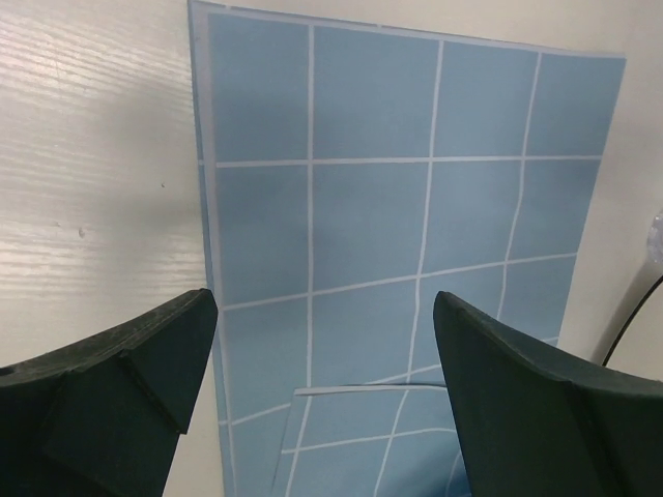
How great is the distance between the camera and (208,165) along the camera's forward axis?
21.0 cm

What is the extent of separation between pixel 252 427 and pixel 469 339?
0.208 metres

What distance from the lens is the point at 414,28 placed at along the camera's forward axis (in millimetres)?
231

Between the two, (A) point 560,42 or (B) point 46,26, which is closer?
(B) point 46,26

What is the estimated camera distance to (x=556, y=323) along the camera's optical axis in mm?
373

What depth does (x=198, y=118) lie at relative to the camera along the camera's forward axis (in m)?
0.201

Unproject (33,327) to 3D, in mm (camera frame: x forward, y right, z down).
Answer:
(200, -151, 38)

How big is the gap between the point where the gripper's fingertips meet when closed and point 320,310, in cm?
11.7

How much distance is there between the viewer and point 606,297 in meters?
0.393

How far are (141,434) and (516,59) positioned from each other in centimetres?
29.3

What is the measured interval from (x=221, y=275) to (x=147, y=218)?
5.0 cm

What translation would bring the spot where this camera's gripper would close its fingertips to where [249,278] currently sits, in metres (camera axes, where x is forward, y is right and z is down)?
(0.089, -0.046, -0.001)

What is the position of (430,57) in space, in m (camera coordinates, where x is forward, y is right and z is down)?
(0.241, 0.056, -0.117)

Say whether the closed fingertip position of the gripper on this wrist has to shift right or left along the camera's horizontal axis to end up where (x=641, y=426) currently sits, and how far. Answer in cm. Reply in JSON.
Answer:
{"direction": "right", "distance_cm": 4.2}

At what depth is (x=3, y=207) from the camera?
7.10 inches

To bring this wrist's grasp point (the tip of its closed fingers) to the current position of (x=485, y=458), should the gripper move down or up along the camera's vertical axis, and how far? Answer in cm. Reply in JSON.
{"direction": "down", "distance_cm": 3.4}

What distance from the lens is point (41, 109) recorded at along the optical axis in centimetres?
17.5

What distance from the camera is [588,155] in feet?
1.055

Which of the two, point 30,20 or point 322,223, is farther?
point 322,223

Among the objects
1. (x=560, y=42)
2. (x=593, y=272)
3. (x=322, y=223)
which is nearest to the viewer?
(x=322, y=223)

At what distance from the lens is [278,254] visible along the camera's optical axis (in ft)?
0.790

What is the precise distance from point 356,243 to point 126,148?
13.9cm

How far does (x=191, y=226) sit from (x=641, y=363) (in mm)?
512

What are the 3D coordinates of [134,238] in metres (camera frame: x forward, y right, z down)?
(0.206, -0.103, -0.007)

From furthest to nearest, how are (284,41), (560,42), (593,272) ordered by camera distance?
(593,272)
(560,42)
(284,41)

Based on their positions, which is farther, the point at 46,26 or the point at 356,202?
the point at 356,202

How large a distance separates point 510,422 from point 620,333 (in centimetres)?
40.2
